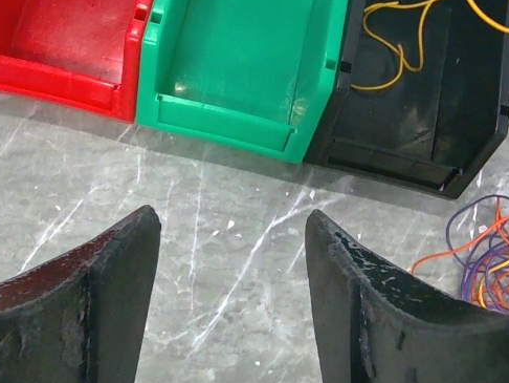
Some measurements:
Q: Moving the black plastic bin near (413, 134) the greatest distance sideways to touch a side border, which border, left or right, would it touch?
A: Left
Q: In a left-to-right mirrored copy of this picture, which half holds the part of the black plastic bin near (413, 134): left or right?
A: Left
